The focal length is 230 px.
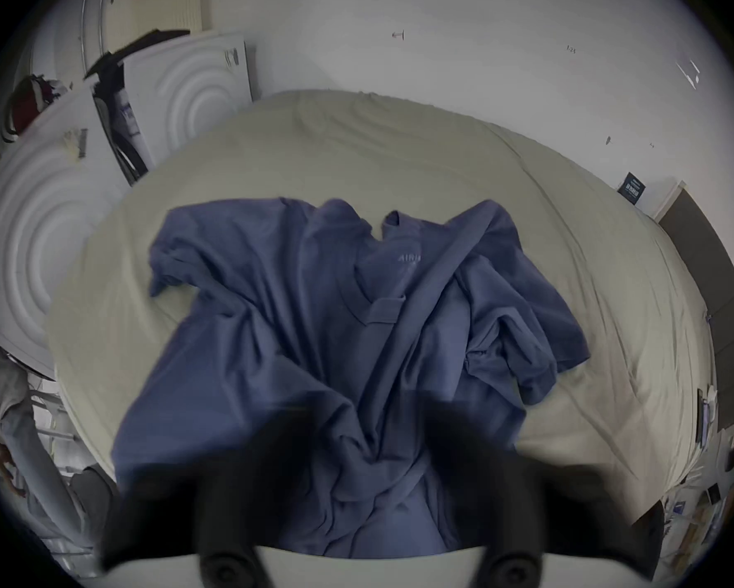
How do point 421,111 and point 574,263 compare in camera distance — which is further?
point 421,111

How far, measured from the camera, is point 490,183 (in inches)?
12.62

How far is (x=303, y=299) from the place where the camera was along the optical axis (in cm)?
16.3

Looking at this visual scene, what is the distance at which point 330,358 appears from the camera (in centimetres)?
14.9

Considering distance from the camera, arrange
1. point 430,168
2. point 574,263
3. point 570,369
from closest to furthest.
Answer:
point 570,369 < point 574,263 < point 430,168

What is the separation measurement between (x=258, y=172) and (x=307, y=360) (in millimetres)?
287

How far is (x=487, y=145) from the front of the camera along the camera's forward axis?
1.423 ft

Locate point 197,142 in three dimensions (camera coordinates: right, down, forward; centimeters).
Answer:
(-38.9, -34.2, 36.8)

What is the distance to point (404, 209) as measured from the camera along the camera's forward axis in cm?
25.8

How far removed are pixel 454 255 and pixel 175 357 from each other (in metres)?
0.233

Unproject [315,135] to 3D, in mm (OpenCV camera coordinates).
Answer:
(-96, -292, 364)

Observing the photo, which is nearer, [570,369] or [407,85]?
[570,369]

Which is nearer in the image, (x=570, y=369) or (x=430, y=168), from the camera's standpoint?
(x=570, y=369)

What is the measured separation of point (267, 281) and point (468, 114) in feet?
3.265

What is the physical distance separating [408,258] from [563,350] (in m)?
0.173

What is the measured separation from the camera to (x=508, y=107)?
61.0cm

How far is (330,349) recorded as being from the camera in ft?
0.500

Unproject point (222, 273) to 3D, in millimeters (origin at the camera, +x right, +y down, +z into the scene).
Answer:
(-113, -16, 162)

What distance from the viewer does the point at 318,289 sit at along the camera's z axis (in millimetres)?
171

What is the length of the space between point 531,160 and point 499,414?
0.616 m

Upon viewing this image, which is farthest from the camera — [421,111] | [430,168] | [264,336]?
[421,111]

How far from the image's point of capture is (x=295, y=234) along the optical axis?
18.1 centimetres

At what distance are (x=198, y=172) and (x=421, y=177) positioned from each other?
0.363 m
